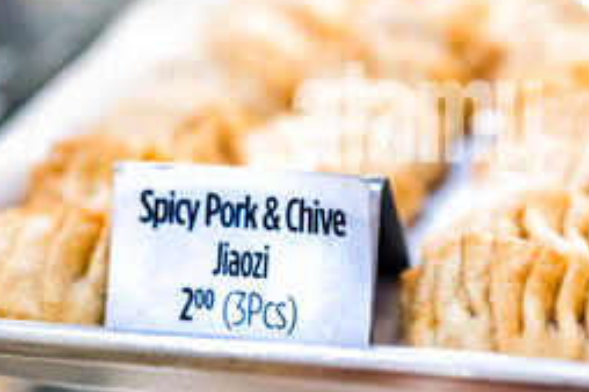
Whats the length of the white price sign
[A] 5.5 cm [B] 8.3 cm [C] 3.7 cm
[B] 8.3 cm
